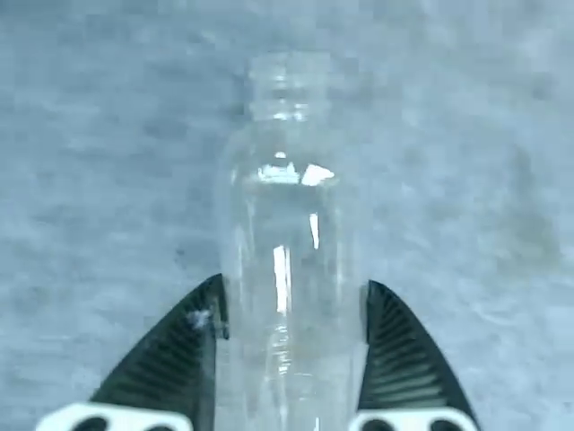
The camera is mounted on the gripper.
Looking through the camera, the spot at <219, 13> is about 112 mm away.
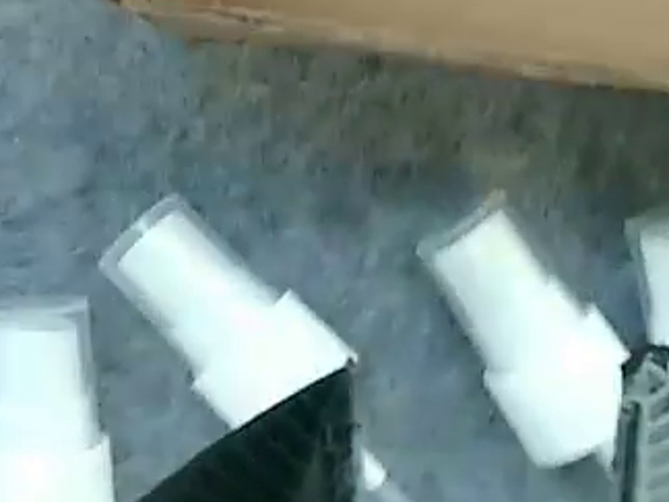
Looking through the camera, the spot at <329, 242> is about 163 mm away.
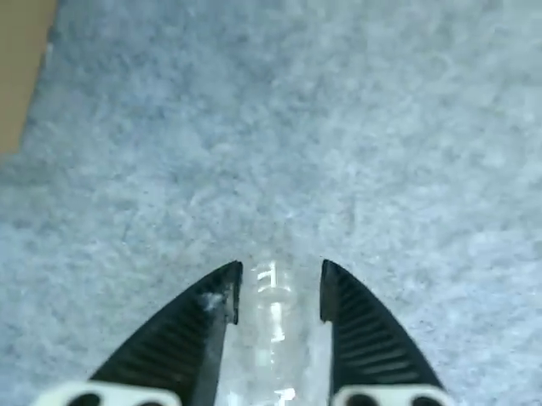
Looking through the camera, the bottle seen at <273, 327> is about 156 mm away.
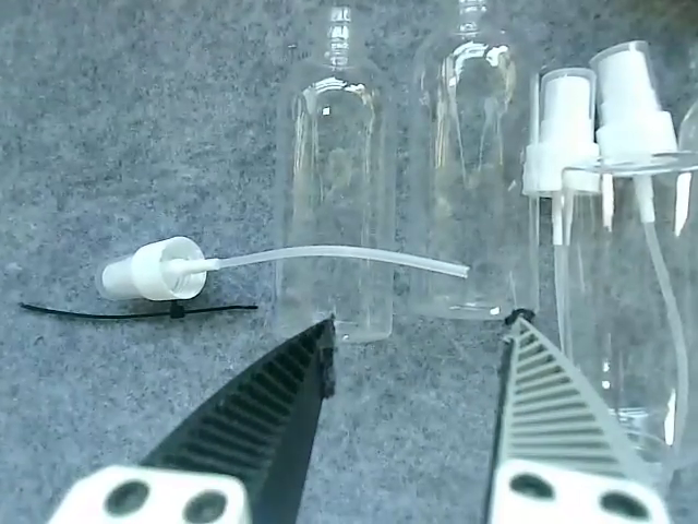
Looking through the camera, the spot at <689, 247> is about 172 mm away.
